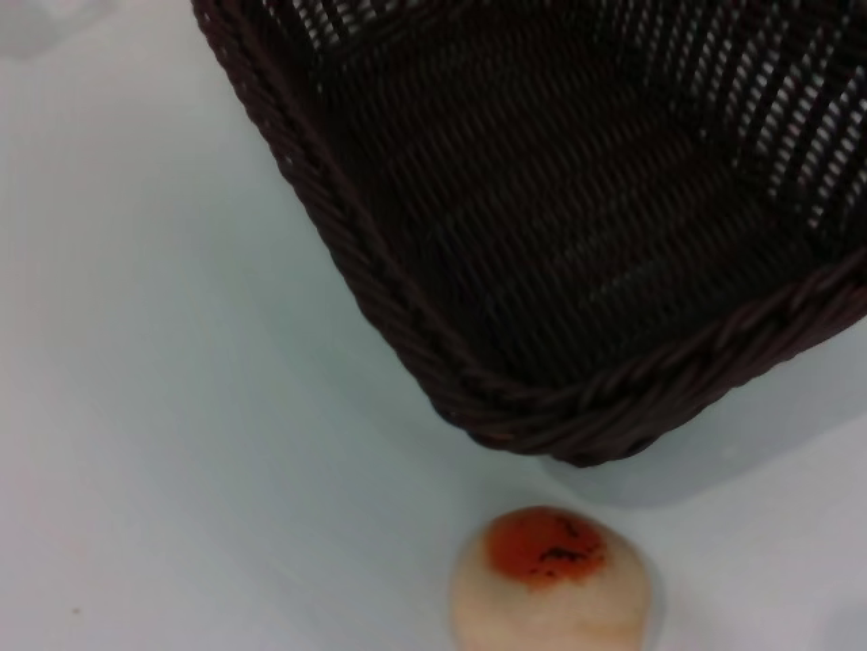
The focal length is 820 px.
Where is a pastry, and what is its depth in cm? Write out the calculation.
Location: (553, 587)
Endpoints: (453, 579), (650, 579)
Size in the image = 650 - 453 = 197 px
Actual size ≈ 6.0 cm
Distance from the camera = focal length * actual size / size in the image = 820 * 6.0 / 197 = 25.0 cm
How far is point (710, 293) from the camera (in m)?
0.314
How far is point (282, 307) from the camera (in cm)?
34.4
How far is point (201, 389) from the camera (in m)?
0.326
